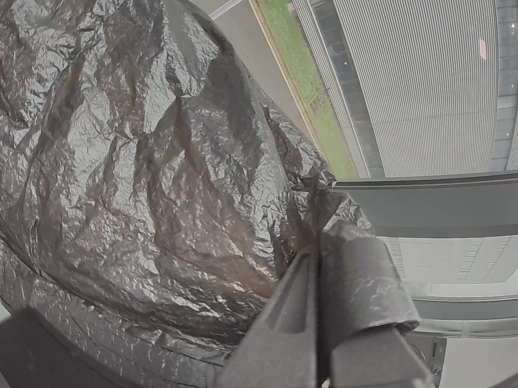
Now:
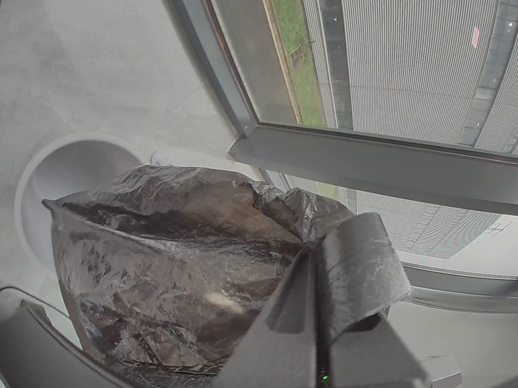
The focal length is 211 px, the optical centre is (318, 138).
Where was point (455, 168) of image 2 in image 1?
[495, 185]
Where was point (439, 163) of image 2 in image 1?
[476, 184]
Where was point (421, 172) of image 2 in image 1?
[459, 196]
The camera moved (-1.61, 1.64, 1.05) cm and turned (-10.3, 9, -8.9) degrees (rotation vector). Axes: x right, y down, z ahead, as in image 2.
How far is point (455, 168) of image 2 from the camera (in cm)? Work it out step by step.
Match in image 1: (495, 185)
Lens distortion: too large to triangulate
Depth: about 55.9 cm
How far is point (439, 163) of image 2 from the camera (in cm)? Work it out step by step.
Match in image 1: (476, 184)
Lens distortion: too large to triangulate
Depth: about 57.4 cm
